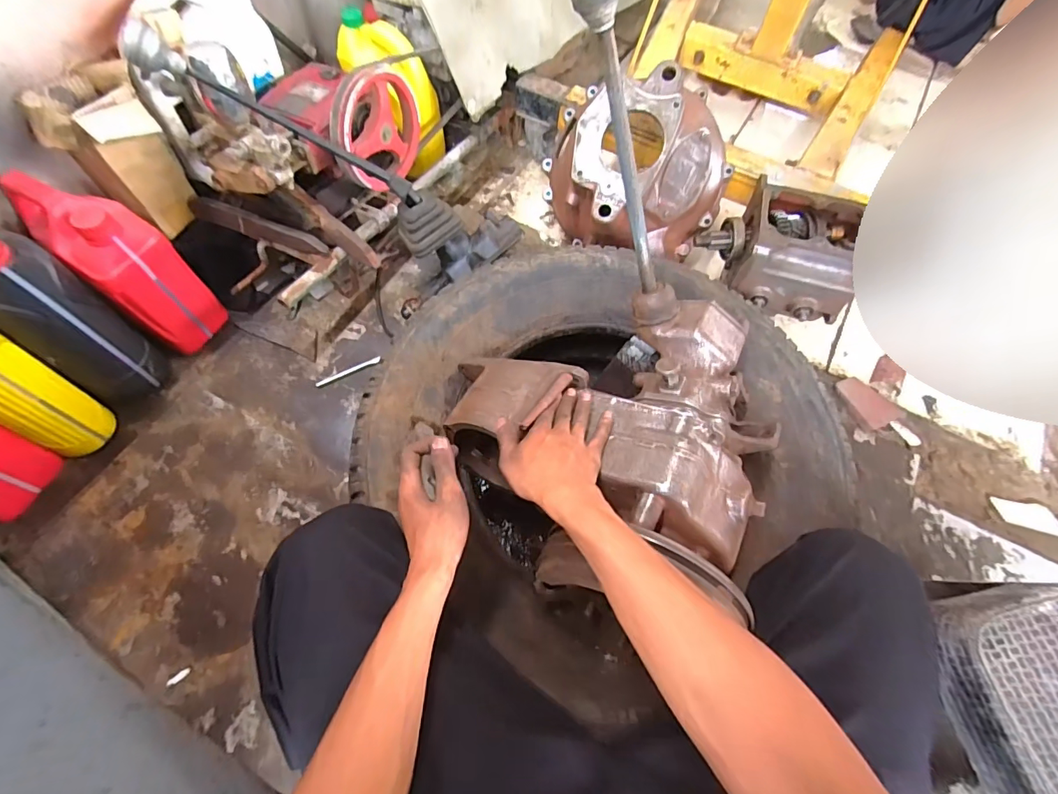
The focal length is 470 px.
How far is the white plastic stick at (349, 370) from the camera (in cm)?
85.7
